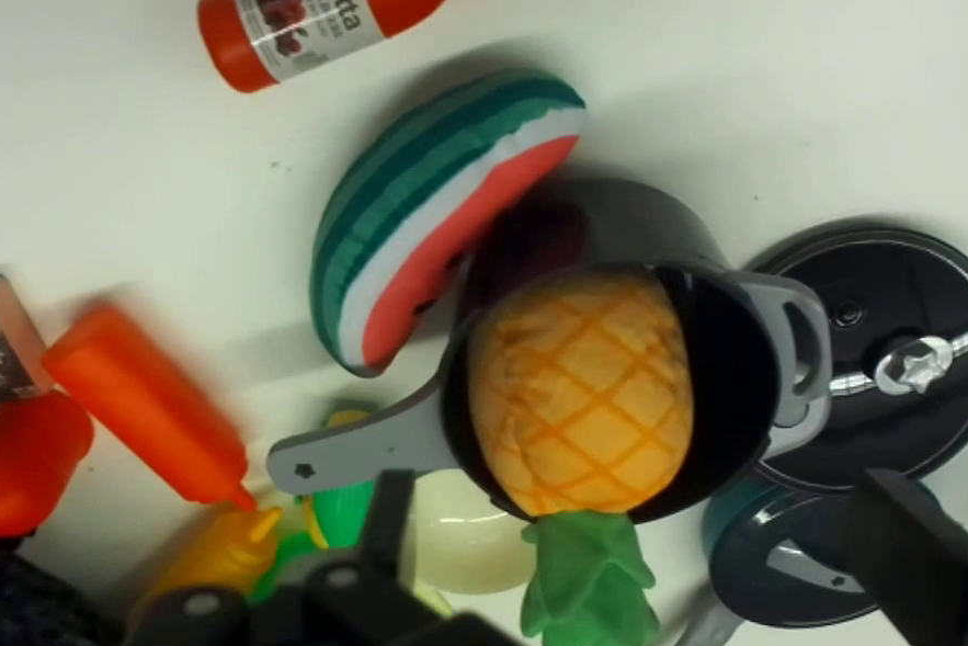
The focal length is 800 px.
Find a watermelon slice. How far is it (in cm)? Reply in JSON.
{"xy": [435, 219], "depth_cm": 26.7}
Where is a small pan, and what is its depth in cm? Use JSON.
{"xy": [793, 570], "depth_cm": 40.2}
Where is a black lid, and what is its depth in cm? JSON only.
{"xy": [897, 351], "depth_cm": 32.1}
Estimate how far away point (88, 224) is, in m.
0.315
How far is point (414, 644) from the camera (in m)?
0.094
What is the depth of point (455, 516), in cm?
38.5
